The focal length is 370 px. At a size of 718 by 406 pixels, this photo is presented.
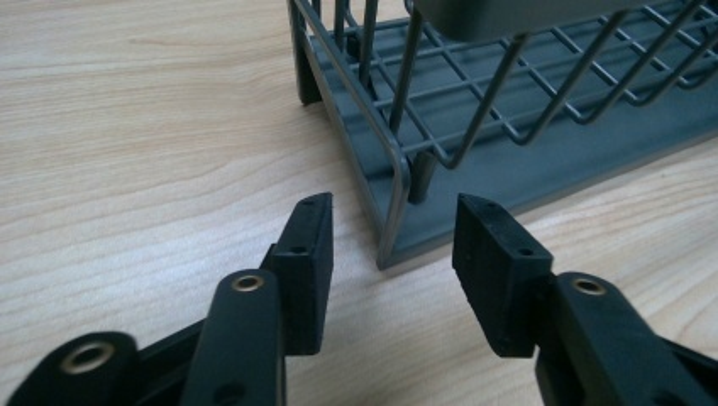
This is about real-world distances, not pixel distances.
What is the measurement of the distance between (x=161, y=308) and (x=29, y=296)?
0.145 feet

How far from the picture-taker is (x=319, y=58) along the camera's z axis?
139 millimetres

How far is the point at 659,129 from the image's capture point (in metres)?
0.174

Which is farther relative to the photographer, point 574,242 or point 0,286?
point 574,242

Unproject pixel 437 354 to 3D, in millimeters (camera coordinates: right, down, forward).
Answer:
(27, 52, 126)

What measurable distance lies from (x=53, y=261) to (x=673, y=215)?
25.5cm

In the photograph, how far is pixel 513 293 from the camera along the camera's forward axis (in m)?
0.073

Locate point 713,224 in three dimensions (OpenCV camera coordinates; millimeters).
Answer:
(160, 9, 164)

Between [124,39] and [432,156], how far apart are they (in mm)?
188

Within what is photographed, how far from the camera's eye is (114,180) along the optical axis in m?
0.151

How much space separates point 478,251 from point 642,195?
0.440ft

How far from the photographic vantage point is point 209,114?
173 millimetres

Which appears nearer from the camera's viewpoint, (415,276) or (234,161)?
(415,276)

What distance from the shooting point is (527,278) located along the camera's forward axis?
7.2 centimetres

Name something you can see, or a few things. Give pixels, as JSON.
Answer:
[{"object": "rack", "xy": [525, 119]}]

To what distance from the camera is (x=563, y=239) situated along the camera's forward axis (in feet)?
0.507

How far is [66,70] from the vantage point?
0.179m

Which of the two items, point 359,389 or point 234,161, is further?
point 234,161
